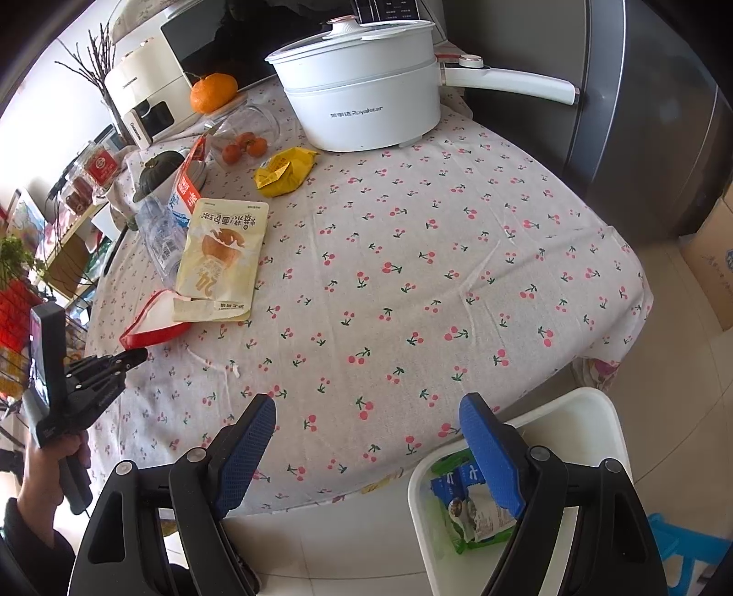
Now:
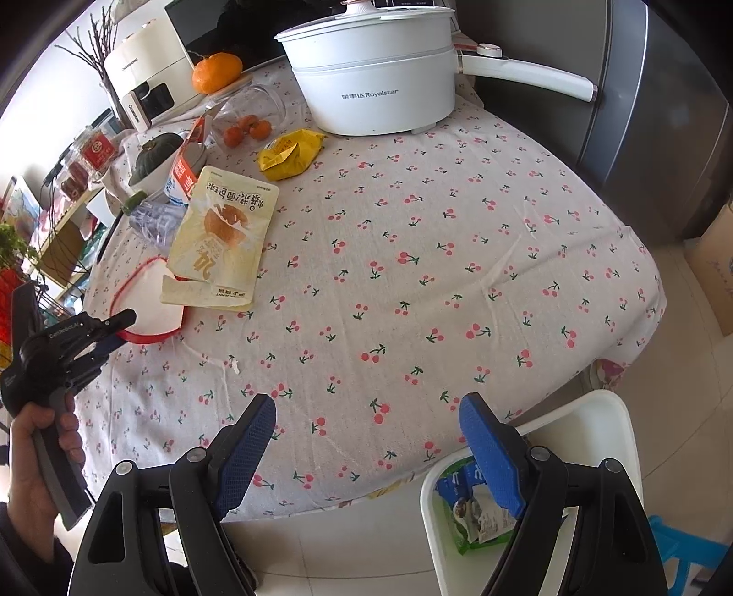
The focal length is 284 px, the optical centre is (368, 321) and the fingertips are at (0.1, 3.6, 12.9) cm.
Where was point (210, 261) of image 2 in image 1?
[211, 280]
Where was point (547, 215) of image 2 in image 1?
[527, 220]
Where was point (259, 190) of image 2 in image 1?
[251, 209]
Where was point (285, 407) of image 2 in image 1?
[280, 407]
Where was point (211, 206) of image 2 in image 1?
[207, 233]
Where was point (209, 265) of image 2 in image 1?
[210, 283]
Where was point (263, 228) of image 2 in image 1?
[257, 243]
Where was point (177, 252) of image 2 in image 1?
[181, 277]
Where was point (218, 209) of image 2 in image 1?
[214, 234]
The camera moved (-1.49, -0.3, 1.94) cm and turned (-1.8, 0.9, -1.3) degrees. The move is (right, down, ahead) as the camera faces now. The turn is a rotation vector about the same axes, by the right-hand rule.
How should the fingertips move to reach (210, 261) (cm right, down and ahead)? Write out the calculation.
Match in image 1: (211, 280)
Lens distortion: too large to triangulate
Depth by eye ~ 22.8 cm
Right of the camera ~ -14.5 cm
Down from the camera ~ -5.5 cm
Offset = (right, down, depth) - fingertips = (-14.5, -5.5, 22.8) - (0.1, 3.6, 12.9) = (-14.6, -9.1, 9.9) cm
Between the fingers? no
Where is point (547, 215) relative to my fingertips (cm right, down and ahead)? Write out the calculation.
Match in image 1: (527, 220)
Lens distortion: too large to triangulate
Depth by eye ~ 22.2 cm
Right of the camera ~ 17.5 cm
Down from the camera ~ -10.3 cm
Offset = (right, down, depth) - fingertips = (17.5, -10.3, 22.2) - (0.1, 3.6, 12.9) = (17.4, -13.9, 9.3) cm
Between the fingers? no
